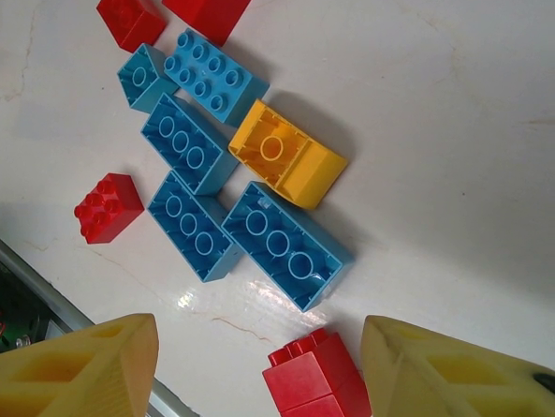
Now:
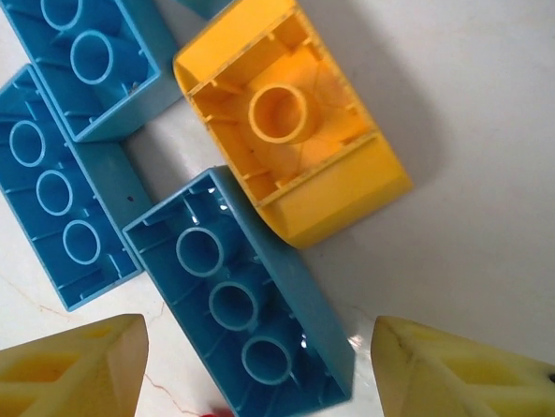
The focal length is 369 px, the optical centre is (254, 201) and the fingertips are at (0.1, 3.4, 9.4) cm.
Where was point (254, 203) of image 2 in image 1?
[272, 188]
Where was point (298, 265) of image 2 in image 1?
[306, 217]
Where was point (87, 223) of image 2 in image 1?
[205, 232]
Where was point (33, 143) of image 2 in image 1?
[176, 207]
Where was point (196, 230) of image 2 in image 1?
[252, 212]
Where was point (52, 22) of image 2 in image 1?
[178, 150]
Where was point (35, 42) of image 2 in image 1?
[172, 162]
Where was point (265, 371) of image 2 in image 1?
[301, 273]
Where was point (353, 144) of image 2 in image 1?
[302, 146]
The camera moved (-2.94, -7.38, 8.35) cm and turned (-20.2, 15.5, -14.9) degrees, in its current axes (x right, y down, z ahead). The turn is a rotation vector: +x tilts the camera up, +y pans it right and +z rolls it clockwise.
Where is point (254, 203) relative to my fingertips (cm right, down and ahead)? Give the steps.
Same point in image 1: (272, 188)
Lens distortion: small
Corrected for the turn = (272, 188) rotated by (20.2, -15.5, 14.9) degrees = (190, 41)
Disparity in y = 41 - 203 = -162 px
Pixels from centre = 41 - 201 = -160 px
Depth = (focal length × move down - pixels from centre × move ahead) / disparity = (369 × (-7.38) - (-160) × 8.35) / (-162) = (-2723.22 - (-1336)) / (-162) = -1387.22 / (-162) = 8.6 cm
Right of the camera = (x - centre x) × depth / focal length = (254 - 254) × 8.6 / 369 = 0.0 cm
Down from the camera = (y - centre y) × depth / focal length = (203 - 201) × 8.6 / 369 = 0.0 cm
Offset = (right, down, depth) - fingertips = (0.0, 0.0, 8.6) - (0.1, 3.4, 9.4) = (-0.1, -3.4, -0.8) cm
If I closed now, would that point be between the fingertips? no
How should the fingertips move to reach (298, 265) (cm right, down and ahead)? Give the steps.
Same point in image 1: (306, 217)
Lens distortion: small
Corrected for the turn = (306, 217) rotated by (20.2, -15.5, 14.9) degrees = (217, 84)
Disparity in y = 84 - 265 = -181 px
Pixels from centre = 84 - 201 = -117 px
Depth = (focal length × move down - pixels from centre × move ahead) / disparity = (369 × (-7.38) - (-117) × 8.35) / (-181) = (-2723.22 - (-976.95)) / (-181) = -1746.27 / (-181) = 9.6 cm
Right of the camera = (x - centre x) × depth / focal length = (298 - 254) × 9.6 / 369 = 1.1 cm
Down from the camera = (y - centre y) × depth / focal length = (265 - 201) × 9.6 / 369 = 1.7 cm
Offset = (right, down, depth) - fingertips = (1.1, 1.7, 9.6) - (0.1, 3.4, 9.4) = (1.0, -1.7, 0.2) cm
If I closed now, would that point be between the fingertips? maybe
